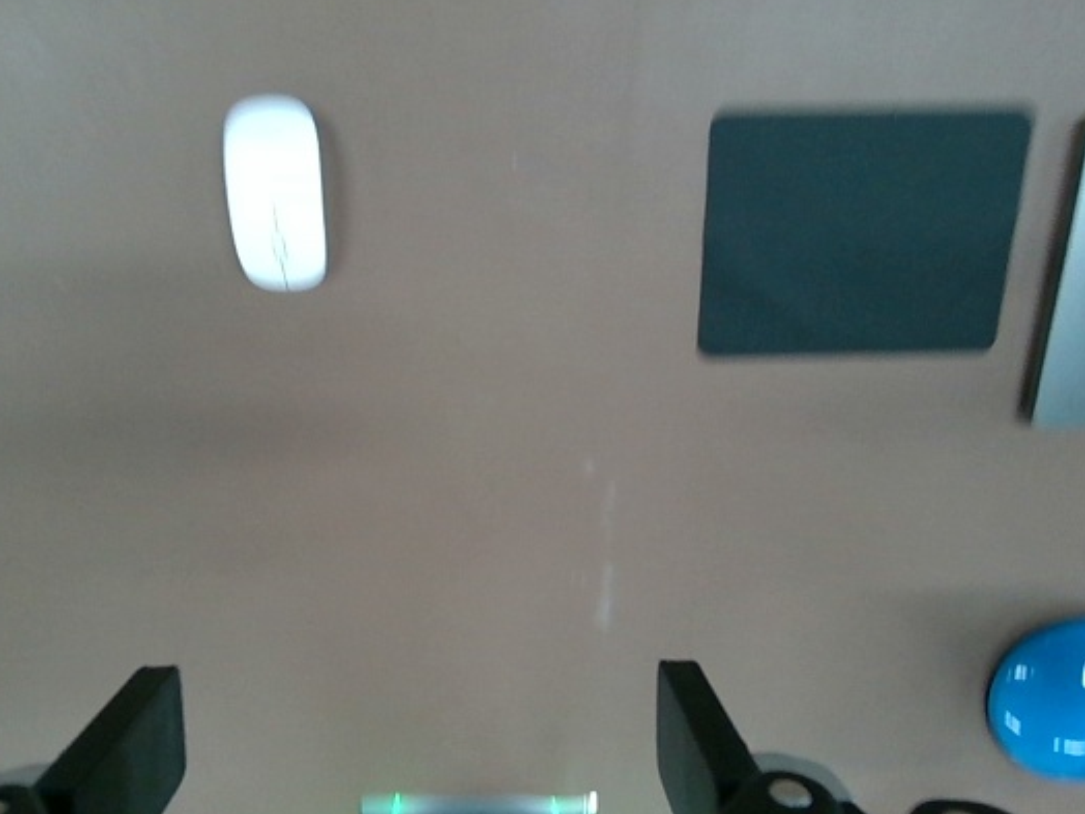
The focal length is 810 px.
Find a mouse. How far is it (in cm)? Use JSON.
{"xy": [272, 141], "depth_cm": 49.8}
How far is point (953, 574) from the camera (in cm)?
60.8
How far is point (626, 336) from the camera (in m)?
0.545
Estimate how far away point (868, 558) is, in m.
0.602
